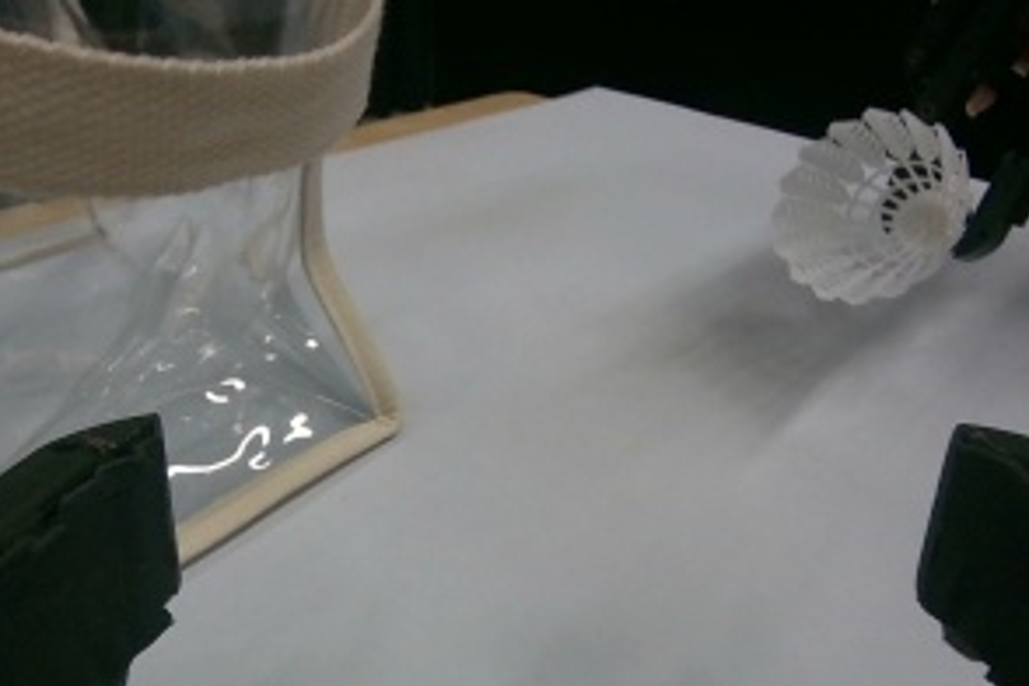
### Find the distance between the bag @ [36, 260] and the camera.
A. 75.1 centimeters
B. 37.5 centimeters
B

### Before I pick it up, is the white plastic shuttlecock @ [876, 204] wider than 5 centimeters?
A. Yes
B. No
A

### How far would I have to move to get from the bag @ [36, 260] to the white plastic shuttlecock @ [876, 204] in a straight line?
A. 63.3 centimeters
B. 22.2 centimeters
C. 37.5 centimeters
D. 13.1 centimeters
C

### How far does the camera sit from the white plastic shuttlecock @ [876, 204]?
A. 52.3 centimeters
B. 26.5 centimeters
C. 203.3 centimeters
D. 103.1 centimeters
B

